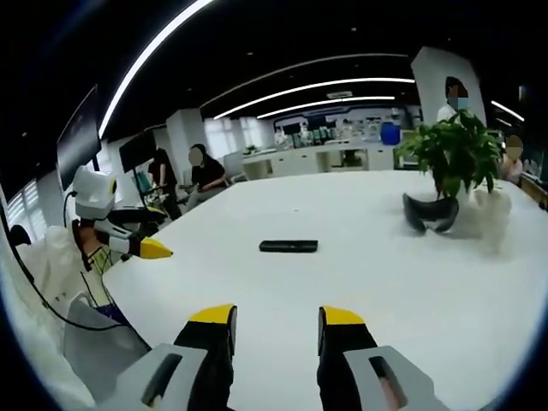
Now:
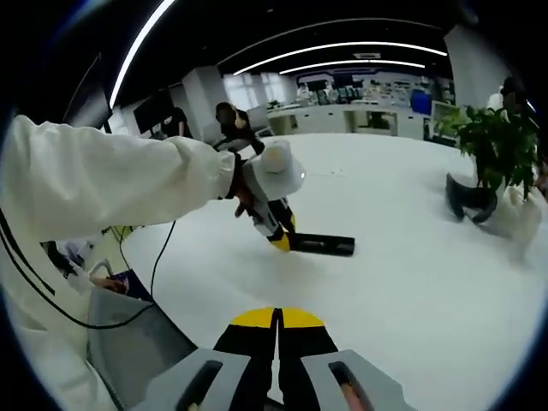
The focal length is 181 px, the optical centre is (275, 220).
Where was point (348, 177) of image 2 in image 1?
[311, 212]
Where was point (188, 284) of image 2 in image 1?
[160, 309]
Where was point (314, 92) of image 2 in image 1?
[290, 136]
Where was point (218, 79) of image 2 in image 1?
[200, 122]
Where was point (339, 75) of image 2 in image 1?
[313, 117]
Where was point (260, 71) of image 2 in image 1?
[239, 116]
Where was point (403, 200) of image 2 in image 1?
[362, 226]
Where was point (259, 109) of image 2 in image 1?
[236, 154]
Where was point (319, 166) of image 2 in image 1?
[285, 205]
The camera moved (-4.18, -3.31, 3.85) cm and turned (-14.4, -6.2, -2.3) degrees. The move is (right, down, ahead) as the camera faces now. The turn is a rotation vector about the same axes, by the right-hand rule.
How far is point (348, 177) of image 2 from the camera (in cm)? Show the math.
Match in image 1: (311, 212)
Lens distortion: too large to triangulate
Depth by eye ≈ 52.1 cm
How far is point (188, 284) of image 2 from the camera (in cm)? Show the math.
Match in image 1: (160, 309)
Lens distortion: too large to triangulate
Depth by eye ≈ 33.8 cm
